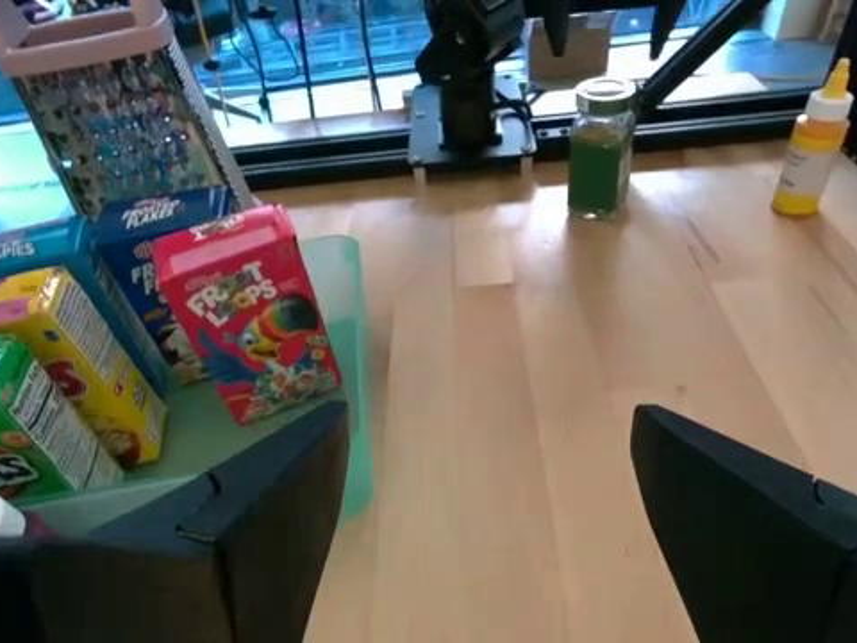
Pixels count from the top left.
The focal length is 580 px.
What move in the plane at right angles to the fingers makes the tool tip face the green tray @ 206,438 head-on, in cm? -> left: 15.8 centimetres; down: 13.7 centimetres
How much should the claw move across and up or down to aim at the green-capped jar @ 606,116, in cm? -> right: 12.1 centimetres; up: 5.6 centimetres
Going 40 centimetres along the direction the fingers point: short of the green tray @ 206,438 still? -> no
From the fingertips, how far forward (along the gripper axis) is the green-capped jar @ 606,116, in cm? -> roughly 38.2 centimetres
